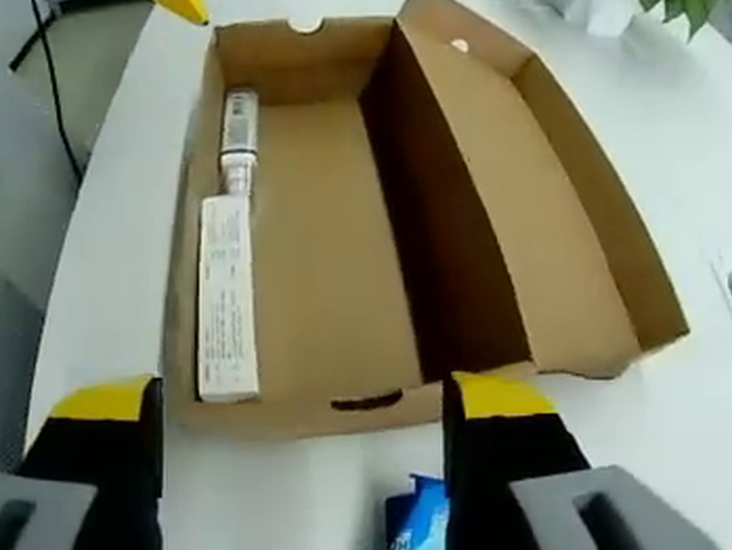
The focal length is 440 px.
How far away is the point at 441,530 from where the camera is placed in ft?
0.620

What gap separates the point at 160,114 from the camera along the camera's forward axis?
36.0 cm

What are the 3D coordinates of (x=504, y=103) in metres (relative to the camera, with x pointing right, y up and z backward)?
(0.123, 0.141, -0.347)

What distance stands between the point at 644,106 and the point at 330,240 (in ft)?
1.469

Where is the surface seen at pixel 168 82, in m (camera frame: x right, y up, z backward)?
(-0.199, 0.191, -0.385)

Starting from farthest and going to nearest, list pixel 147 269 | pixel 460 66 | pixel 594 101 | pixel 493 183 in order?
pixel 594 101, pixel 460 66, pixel 147 269, pixel 493 183

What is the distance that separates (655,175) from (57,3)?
2.804 metres

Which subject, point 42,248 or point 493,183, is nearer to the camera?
point 493,183

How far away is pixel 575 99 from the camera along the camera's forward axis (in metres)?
0.437

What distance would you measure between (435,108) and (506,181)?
0.067 m

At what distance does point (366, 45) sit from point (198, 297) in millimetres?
254

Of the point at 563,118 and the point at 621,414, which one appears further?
the point at 563,118

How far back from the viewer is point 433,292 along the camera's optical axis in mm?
288

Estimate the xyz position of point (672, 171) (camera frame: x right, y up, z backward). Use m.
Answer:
(0.346, 0.092, -0.397)

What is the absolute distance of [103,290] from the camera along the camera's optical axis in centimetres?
26.9

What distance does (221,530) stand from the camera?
0.209 metres

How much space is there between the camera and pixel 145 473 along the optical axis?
74mm

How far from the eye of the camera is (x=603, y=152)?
31.8 cm

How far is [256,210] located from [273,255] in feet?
0.133

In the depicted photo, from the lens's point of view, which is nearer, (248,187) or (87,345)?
(87,345)

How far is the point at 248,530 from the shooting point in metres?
0.212

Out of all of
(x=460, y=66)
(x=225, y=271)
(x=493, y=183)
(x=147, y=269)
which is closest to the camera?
(x=225, y=271)

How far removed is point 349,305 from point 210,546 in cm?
17.4
